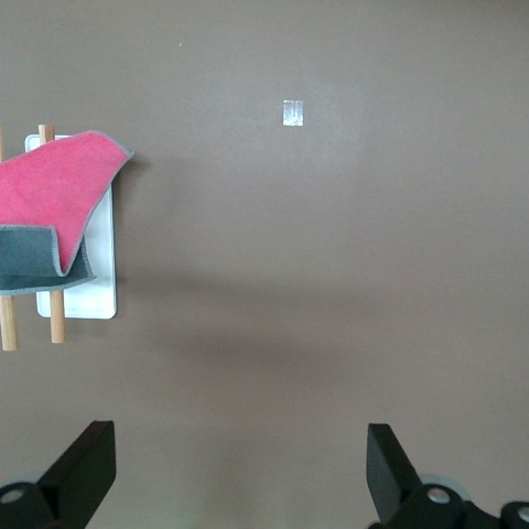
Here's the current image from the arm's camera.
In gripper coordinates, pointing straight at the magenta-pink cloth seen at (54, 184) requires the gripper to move up.
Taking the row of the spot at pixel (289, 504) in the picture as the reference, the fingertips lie above it.
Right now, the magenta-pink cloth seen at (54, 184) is 39.2 cm from the gripper tips.
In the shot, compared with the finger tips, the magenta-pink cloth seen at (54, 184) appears higher.
